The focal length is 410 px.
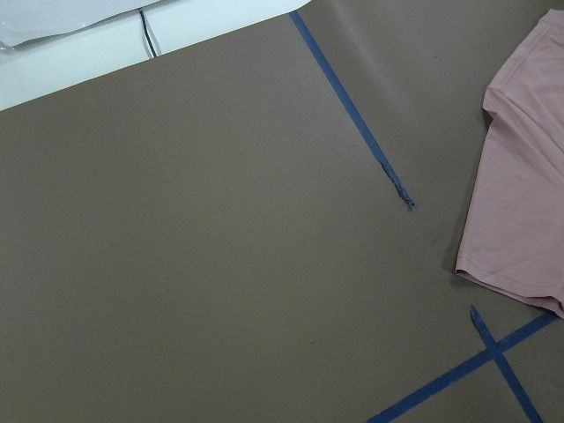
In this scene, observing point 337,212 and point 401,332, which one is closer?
point 401,332

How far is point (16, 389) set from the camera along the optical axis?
12.71 inches

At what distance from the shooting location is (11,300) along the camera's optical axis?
0.342m

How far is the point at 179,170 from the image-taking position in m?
0.390

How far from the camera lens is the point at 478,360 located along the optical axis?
0.361 meters

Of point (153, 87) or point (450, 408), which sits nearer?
point (450, 408)

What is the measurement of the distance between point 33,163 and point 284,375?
29.8 cm

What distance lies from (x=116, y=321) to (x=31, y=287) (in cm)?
7.8

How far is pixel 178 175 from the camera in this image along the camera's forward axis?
38.8 centimetres

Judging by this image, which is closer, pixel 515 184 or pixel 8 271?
pixel 8 271

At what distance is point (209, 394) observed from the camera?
33.4cm

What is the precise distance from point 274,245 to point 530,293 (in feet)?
0.801

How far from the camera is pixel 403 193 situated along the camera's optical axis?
1.321 feet

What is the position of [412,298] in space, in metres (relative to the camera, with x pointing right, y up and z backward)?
(0.119, -0.077, -0.373)

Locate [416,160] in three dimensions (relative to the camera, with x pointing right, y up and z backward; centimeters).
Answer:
(13.6, 5.4, -41.6)

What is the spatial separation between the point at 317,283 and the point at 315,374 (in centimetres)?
7.7

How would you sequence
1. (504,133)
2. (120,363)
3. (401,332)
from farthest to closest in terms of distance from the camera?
(504,133), (401,332), (120,363)

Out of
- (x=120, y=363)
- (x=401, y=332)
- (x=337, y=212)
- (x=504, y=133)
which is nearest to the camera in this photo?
(x=120, y=363)

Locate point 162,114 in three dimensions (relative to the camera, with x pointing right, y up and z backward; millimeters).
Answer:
(-119, 99, -406)

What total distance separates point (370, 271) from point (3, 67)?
1.631 ft

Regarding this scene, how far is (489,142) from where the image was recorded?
430 mm

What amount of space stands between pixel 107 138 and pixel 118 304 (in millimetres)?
158

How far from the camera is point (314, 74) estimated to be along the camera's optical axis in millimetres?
435
